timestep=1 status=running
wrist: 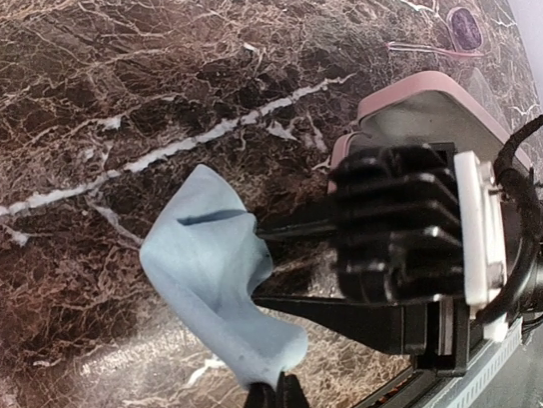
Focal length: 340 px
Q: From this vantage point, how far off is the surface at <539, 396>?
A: 20.1 inches
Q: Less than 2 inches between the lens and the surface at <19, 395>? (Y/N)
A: N
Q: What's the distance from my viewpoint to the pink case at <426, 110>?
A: 7.0 inches
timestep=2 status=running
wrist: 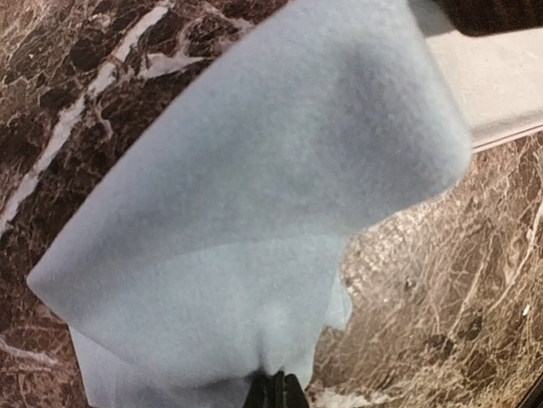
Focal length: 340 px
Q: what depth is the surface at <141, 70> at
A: 3.8 inches
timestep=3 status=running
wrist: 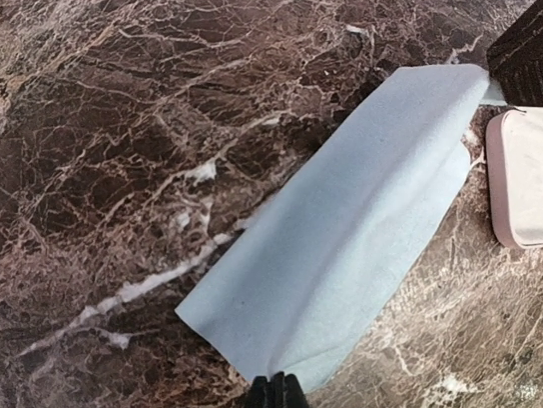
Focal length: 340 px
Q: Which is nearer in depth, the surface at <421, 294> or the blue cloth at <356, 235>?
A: The blue cloth at <356, 235>
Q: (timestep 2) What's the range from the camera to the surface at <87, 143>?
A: 3.6 inches
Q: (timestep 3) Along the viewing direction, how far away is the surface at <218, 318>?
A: 4.6 inches
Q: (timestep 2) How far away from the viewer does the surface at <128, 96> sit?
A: 3.7 inches
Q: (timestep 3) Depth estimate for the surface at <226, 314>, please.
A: 4.5 inches
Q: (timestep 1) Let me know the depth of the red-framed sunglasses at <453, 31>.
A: 13.1 inches
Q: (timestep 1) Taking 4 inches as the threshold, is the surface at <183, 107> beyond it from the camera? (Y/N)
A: Y
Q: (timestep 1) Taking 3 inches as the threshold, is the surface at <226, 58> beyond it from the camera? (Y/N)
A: Y
